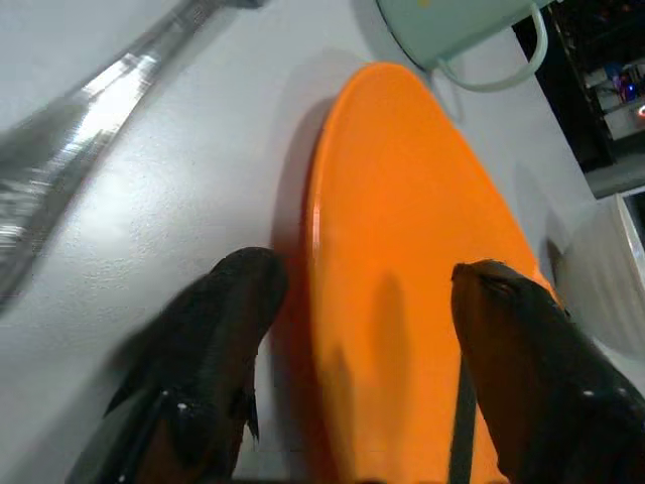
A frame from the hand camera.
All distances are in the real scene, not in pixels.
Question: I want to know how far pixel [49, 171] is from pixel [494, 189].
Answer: 23.3 cm

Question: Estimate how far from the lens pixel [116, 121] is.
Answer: 9.2 cm

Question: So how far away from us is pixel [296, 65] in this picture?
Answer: 15.3 cm

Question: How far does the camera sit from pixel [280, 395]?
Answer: 10.4 cm

